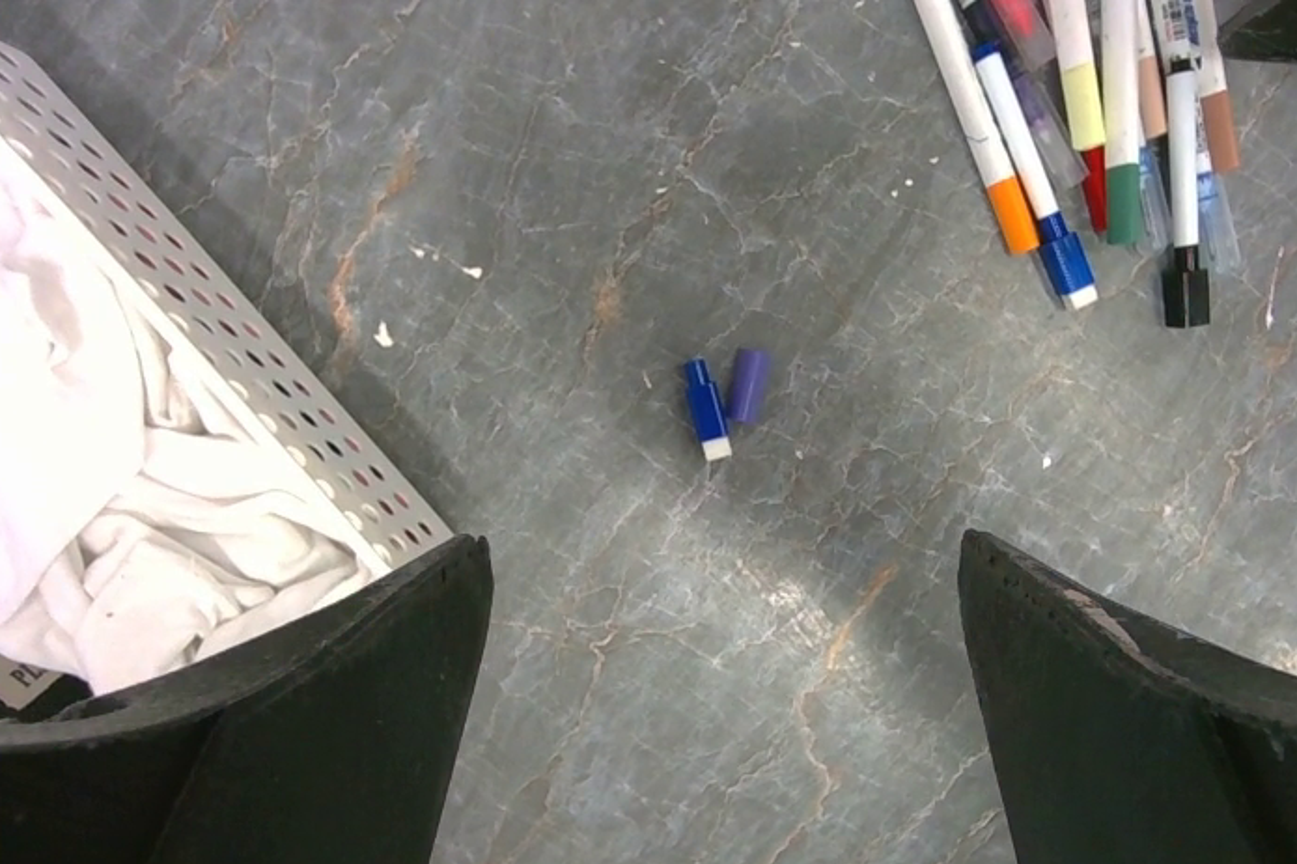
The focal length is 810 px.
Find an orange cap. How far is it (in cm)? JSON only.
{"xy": [1018, 228], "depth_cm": 32.7}
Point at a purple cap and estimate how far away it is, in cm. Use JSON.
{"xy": [749, 377], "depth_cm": 33.4}
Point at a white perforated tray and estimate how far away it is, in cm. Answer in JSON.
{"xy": [88, 187], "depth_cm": 28.3}
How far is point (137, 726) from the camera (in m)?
0.066
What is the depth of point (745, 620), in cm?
35.6
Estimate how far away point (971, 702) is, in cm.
36.1
